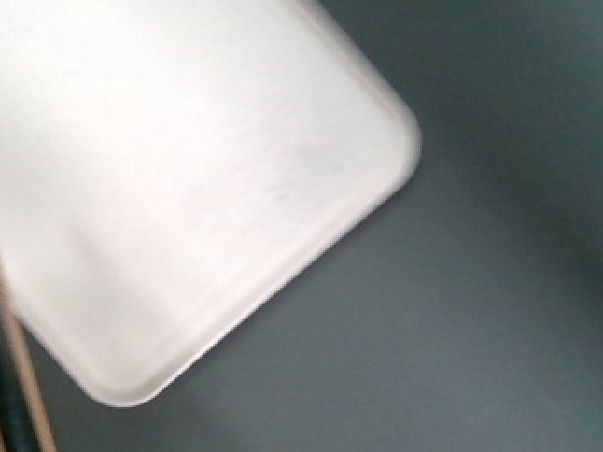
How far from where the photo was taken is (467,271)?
472 millimetres

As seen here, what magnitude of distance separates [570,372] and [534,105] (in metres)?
0.171

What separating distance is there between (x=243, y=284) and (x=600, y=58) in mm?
262

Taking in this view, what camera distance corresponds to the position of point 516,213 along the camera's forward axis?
473mm

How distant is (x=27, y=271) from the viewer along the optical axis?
47.0 cm

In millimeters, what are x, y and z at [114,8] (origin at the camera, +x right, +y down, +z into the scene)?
(-122, -141, 471)

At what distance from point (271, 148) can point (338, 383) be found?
16.0cm

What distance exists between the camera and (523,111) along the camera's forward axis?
47.4 centimetres

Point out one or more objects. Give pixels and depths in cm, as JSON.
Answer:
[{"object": "black handle", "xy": [4, 408], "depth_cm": 17.1}]

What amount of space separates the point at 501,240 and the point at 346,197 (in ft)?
0.334

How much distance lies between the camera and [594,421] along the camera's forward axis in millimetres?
472

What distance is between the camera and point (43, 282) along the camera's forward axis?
470 mm

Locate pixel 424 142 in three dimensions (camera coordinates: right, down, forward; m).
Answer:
(0.077, -0.051, 0.473)

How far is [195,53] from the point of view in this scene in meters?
0.472

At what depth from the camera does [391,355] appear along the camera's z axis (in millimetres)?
471
